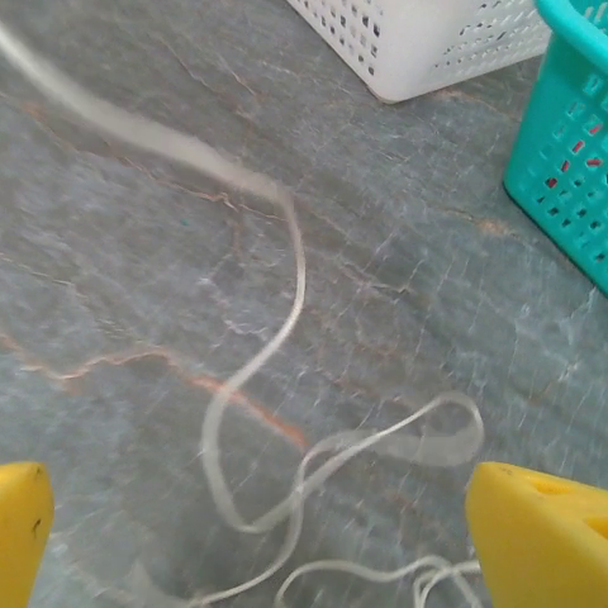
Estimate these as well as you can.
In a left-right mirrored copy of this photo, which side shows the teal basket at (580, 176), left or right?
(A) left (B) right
(A)
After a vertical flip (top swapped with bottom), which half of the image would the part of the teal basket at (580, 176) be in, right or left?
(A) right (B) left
(A)
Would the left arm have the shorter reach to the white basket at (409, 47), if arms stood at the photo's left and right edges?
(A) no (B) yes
(A)
